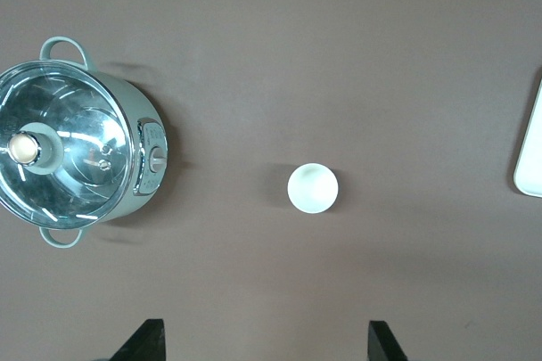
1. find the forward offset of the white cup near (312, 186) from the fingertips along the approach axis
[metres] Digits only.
0.390
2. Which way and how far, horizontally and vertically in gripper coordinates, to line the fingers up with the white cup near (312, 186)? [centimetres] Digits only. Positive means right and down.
4.8, -6.3
